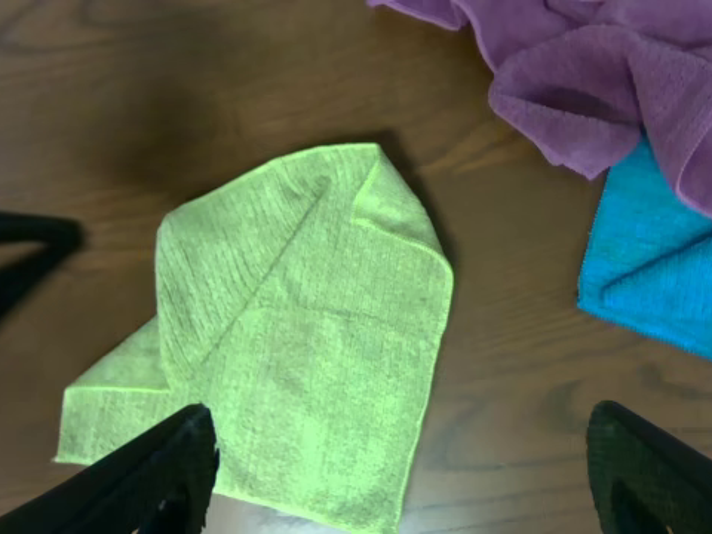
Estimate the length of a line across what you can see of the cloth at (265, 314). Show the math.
Real size ≈ 27.6 cm
Edges: (223, 492), (305, 152)
Apparent size = √((305 − 223)² + (492 − 152)²) = 350 px
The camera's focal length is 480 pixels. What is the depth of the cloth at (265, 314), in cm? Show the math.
Depth = focal length × real size ÷ apparent size = 480 × 27.6 ÷ 350 = 37.9 cm
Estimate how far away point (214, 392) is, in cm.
39.0
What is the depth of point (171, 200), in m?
0.414
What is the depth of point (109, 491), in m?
0.062
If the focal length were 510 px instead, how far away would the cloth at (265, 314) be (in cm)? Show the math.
Depth = focal length × real size ÷ apparent size = 510 × 27.6 ÷ 350 = 40.2 cm
